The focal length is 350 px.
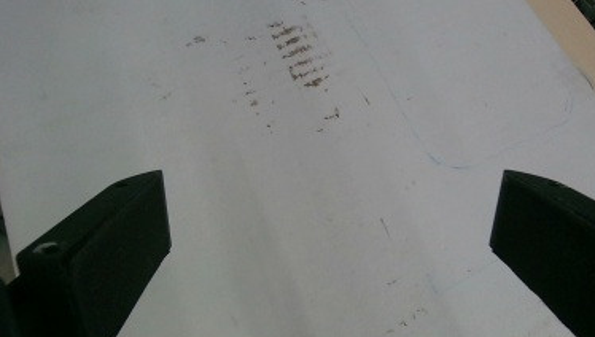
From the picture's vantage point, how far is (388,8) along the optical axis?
1.086 feet

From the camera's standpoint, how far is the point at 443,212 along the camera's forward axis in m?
0.27

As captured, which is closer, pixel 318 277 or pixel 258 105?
pixel 318 277

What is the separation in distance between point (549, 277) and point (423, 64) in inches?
10.74

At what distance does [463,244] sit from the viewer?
266 millimetres

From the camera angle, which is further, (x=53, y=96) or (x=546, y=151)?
(x=546, y=151)

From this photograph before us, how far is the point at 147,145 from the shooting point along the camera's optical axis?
254mm

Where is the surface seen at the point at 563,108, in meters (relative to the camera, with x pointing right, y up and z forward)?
(0.253, 0.057, 0.324)

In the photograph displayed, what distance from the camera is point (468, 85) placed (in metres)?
0.32

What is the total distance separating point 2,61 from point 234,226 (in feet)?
0.71

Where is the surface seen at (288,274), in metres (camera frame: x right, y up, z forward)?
(-0.006, -0.073, 0.240)

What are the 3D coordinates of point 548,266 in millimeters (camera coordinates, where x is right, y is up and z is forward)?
(57, -22, 79)

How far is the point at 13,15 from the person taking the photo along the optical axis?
0.885ft

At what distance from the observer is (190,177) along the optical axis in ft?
0.82

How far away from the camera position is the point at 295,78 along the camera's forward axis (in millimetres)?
290

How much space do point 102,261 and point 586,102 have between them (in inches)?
16.57

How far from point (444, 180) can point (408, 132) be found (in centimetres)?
4.9

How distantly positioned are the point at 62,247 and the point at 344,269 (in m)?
0.21

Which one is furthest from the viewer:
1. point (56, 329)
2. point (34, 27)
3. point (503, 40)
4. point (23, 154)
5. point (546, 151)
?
point (503, 40)

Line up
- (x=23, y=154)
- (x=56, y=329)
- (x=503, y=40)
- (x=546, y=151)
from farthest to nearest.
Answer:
1. (x=503, y=40)
2. (x=546, y=151)
3. (x=23, y=154)
4. (x=56, y=329)

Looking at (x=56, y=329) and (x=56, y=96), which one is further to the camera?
(x=56, y=96)

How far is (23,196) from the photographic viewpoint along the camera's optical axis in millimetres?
231

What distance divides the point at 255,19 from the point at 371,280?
237mm
